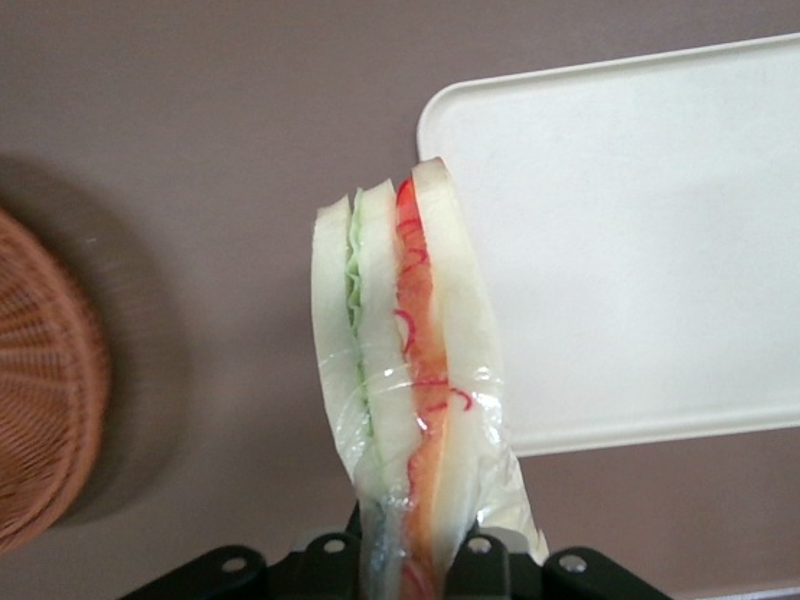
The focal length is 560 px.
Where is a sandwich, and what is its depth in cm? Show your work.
Position in the image: (407, 400)
Edges: (330, 424), (502, 399)
Size in the image = √((502 - 330)² + (424 - 399)²) = 174 px
Actual size ≈ 4.6 cm
Depth = focal length × actual size / size in the image = 560 × 4.6 / 174 = 14.8 cm
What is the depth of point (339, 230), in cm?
18.2
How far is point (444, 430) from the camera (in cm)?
13.6
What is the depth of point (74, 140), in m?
0.396
